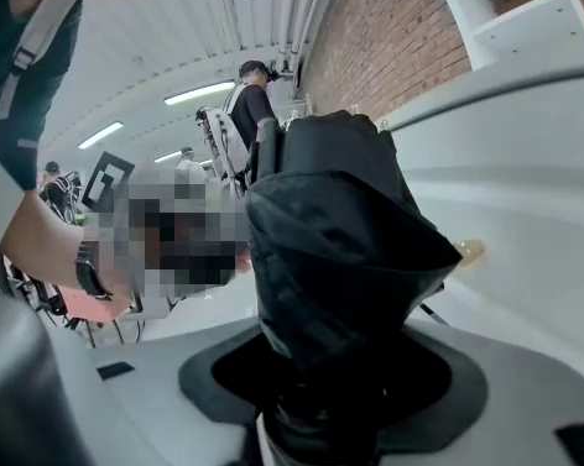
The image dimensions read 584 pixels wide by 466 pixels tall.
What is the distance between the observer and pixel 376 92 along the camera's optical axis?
3.220 ft

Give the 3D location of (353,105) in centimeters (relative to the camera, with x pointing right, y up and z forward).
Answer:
(49.5, 113.1, 136.0)

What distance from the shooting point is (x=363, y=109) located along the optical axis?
1226mm

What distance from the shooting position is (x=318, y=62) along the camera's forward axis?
1.795 m

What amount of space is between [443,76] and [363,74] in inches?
31.25

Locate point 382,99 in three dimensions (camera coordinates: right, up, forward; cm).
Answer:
(56.3, 89.4, 95.0)

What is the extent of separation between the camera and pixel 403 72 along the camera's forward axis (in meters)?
0.682

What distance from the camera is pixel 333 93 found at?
1.672m

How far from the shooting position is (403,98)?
0.765 meters

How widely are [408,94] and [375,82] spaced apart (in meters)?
0.378

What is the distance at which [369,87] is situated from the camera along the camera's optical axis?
104.4cm

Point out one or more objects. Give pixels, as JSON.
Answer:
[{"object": "small knob", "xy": [470, 250]}, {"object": "umbrella", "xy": [333, 246]}]

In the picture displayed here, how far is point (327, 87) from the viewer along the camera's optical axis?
1.774 meters
